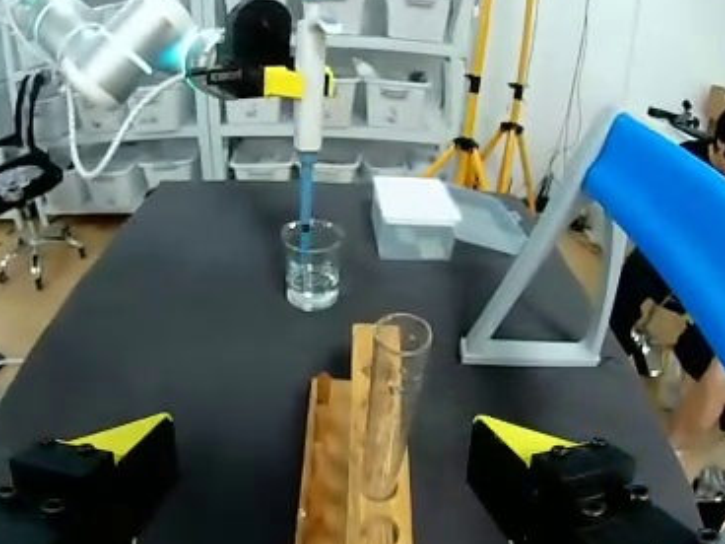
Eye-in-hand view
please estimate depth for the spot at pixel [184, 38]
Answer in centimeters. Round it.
45 cm
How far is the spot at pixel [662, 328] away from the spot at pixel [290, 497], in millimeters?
2056 mm
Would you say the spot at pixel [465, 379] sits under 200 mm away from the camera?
no
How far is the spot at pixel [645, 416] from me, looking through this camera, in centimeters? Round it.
35 cm
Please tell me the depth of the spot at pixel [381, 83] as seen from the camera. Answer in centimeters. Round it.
166 cm
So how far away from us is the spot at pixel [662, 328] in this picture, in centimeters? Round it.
164 cm
